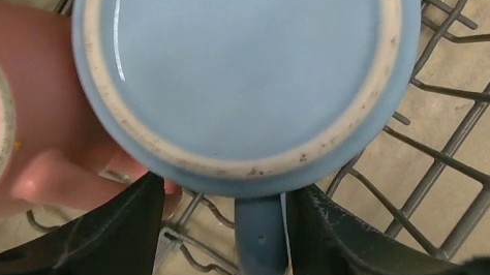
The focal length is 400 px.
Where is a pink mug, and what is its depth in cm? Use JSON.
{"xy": [8, 139], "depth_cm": 10.5}
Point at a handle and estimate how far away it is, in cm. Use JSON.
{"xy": [261, 240], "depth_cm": 12.1}
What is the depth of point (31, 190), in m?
0.114
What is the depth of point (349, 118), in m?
0.112
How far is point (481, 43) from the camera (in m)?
0.216
